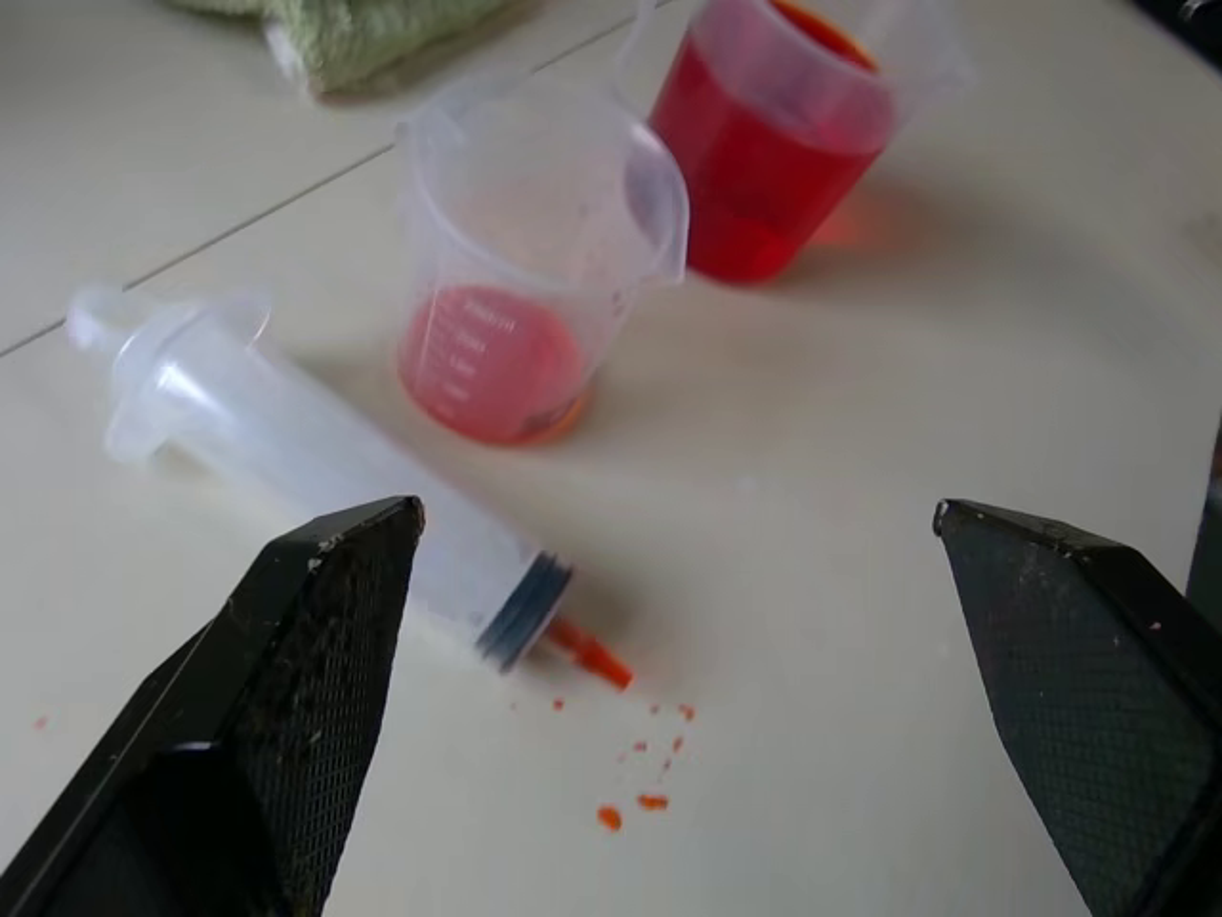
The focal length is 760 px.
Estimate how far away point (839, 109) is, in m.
0.266
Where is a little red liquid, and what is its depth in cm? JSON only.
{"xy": [489, 362], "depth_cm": 22.0}
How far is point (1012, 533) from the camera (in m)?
0.085
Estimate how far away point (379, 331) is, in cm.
25.9
